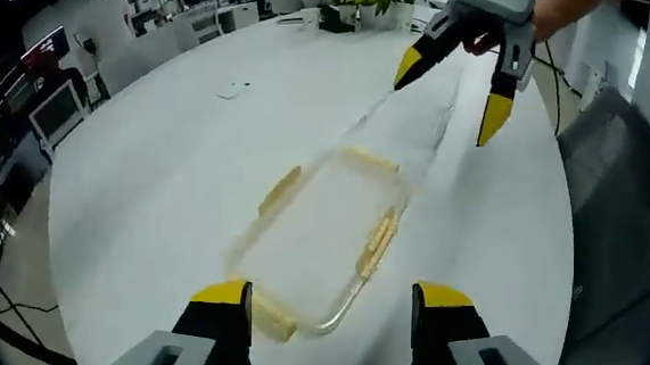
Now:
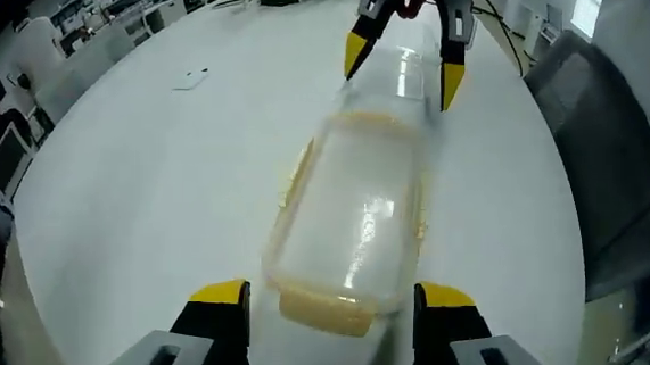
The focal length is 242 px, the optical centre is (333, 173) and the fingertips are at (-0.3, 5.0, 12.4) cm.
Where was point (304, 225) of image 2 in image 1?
[271, 239]
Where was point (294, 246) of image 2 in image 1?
[254, 254]
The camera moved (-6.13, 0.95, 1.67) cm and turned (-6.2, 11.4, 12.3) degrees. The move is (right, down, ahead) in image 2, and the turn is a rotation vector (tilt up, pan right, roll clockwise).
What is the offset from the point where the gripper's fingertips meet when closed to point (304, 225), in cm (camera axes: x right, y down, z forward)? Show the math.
In image 1: (271, 239)
Lens distortion: small
Corrected for the turn = (271, 239) rotated by (6.2, -11.4, -12.3) degrees = (233, 232)
Disparity in x = 233 − 304 = -71 px
Pixels from centre = 233 − 333 = -100 px
Depth = (focal length × move right − pixels from centre × move ahead) ÷ disparity = (242 × (-6.13) − (-100) × 1.67) ÷ (-71) = (-1483.46 − (-167)) ÷ (-71) = -1316.46 ÷ (-71) = 18.5 cm
Right of the camera = (x − centre x) × depth ÷ focal length = (304 − 333) × 18.5 ÷ 242 = -2.2 cm
Down from the camera = (y − centre y) × depth ÷ focal length = (225 − 173) × 18.5 ÷ 242 = 4.0 cm
Offset = (right, down, depth) − fingertips = (-2.2, 4.0, 18.5) − (-0.3, 5.0, 12.4) = (-1.9, -1.0, 6.1) cm
Between the fingers? no
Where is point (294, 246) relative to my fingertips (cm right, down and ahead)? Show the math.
In image 1: (254, 254)
Lens distortion: small
Corrected for the turn = (254, 254) rotated by (6.2, -11.4, -12.3) degrees = (219, 252)
Disparity in x = 219 − 294 = -75 px
Pixels from centre = 219 − 333 = -114 px
Depth = (focal length × move right − pixels from centre × move ahead) ÷ disparity = (242 × (-6.13) − (-114) × 1.67) ÷ (-75) = (-1483.46 − (-190.38)) ÷ (-75) = -1293.08 ÷ (-75) = 17.2 cm
Right of the camera ≈ -2.9 cm
Down from the camera ≈ 5.4 cm
Offset = (right, down, depth) − fingertips = (-2.9, 5.4, 17.2) − (-0.3, 5.0, 12.4) = (-2.6, 0.4, 4.8) cm
Between the fingers? no
